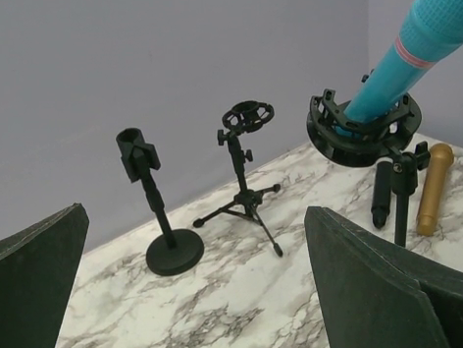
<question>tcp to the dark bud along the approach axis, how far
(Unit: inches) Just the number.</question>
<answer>Not in the image.</answer>
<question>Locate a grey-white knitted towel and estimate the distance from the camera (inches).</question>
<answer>Not in this picture.</answer>
